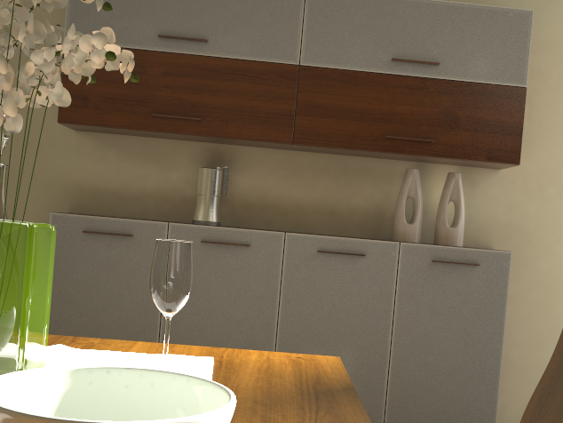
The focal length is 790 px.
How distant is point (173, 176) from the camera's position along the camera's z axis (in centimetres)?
428

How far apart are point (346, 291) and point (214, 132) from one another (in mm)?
1030

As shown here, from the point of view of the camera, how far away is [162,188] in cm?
428

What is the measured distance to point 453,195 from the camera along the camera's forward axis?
4104 mm

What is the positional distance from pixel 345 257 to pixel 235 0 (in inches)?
54.4

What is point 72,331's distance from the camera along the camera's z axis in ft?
12.9

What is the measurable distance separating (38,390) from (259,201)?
3.49m

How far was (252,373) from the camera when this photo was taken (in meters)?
1.44

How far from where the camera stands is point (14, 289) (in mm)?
1045

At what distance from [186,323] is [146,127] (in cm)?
99

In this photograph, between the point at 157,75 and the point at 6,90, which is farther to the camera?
the point at 157,75

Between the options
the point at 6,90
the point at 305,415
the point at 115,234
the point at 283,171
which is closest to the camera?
the point at 6,90

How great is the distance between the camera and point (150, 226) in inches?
155

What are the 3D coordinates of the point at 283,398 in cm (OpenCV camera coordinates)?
(0, 30, 125)

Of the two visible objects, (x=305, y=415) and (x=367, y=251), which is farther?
(x=367, y=251)

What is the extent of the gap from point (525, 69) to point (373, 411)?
189 centimetres

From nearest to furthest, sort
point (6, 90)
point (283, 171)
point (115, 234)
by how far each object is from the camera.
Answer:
point (6, 90)
point (115, 234)
point (283, 171)

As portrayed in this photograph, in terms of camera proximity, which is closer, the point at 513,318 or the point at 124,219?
the point at 124,219

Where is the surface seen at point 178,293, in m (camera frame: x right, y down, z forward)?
(-0.17, 0.14, 1.31)

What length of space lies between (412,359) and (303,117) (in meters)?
1.33

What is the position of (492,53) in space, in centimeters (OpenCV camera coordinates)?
(106, -79, 396)

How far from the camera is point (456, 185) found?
4095 millimetres

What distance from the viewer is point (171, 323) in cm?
393
